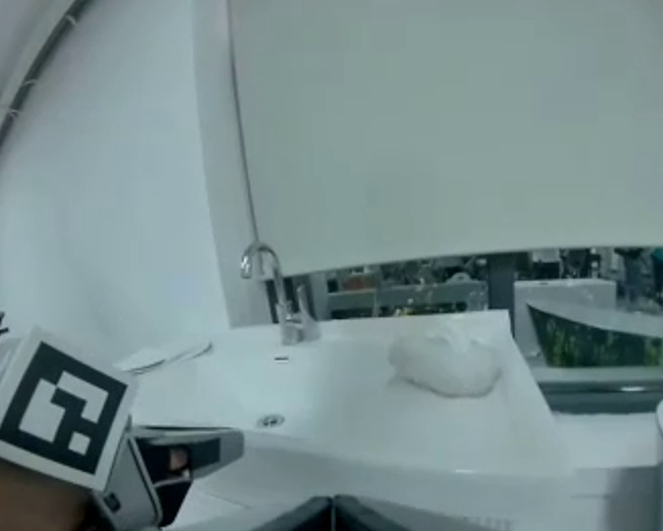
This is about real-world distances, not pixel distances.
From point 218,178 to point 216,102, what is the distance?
0.905 ft

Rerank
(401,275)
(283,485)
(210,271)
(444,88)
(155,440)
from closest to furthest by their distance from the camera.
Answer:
(155,440)
(283,485)
(444,88)
(210,271)
(401,275)

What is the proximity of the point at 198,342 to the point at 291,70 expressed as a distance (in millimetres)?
920

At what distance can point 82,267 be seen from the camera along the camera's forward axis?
1.274 meters

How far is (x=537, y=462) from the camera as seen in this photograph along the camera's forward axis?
172 mm

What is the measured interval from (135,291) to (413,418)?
1162mm

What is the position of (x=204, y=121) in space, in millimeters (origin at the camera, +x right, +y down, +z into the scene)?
(-396, -469, 934)

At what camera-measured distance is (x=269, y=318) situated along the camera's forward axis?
3.570 ft

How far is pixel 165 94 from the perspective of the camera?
96.4 cm

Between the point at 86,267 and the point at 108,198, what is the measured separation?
0.389m

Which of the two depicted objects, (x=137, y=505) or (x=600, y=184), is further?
(x=600, y=184)

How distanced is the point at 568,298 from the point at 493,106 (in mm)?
1014

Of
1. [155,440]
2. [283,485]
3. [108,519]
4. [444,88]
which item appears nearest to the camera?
[108,519]

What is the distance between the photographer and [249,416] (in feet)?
1.764

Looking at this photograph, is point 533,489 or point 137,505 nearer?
point 137,505

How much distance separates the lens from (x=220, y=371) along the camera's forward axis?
73.6cm

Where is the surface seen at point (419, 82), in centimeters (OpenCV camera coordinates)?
(23.9, -52.2, 82.0)

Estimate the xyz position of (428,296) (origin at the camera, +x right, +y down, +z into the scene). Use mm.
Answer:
(458, 135, 1413)

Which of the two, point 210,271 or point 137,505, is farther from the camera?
point 210,271

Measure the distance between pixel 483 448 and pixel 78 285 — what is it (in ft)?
5.868

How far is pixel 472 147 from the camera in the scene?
2.554ft

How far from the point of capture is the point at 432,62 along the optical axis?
803 millimetres

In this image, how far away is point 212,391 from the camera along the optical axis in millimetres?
648
